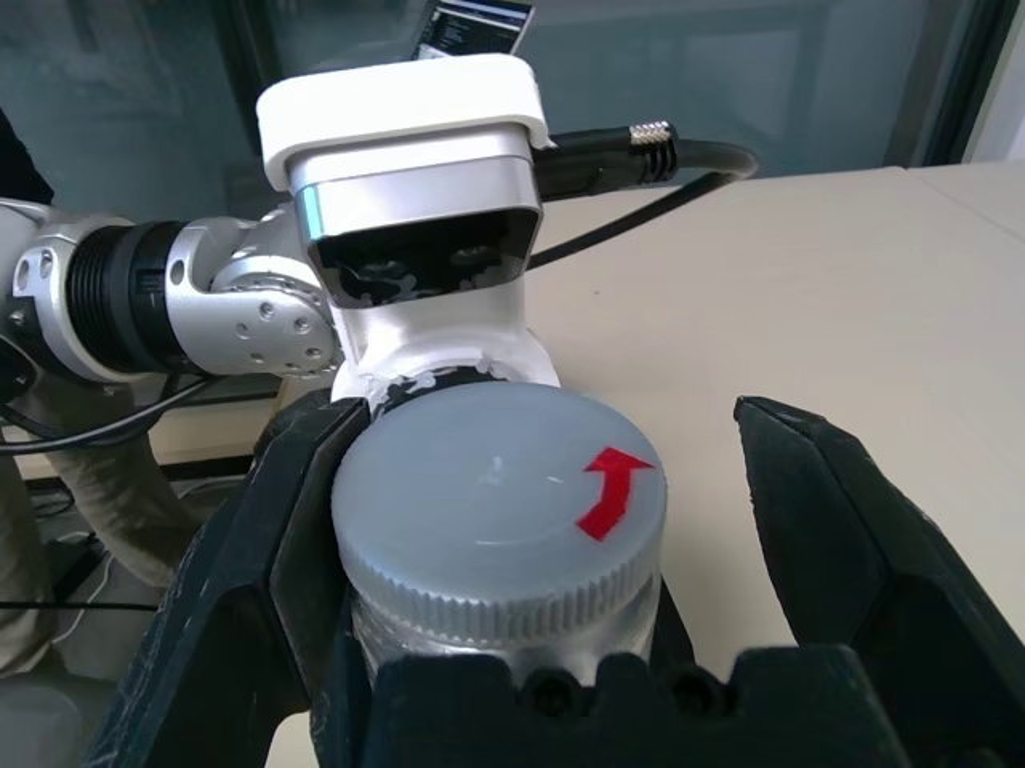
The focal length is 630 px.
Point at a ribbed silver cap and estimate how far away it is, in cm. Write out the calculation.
Location: (500, 504)
Endpoints: (337, 534), (666, 493)
Size in pixels = √((666 - 337)² + (534 - 493)²) = 332 px
Real size ≈ 4.6 cm
Distance = focal length · real size / size in pixels = 630 · 4.6 / 332 = 8.7 cm
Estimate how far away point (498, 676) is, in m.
0.06
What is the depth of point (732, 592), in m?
0.27
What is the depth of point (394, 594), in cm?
8.0
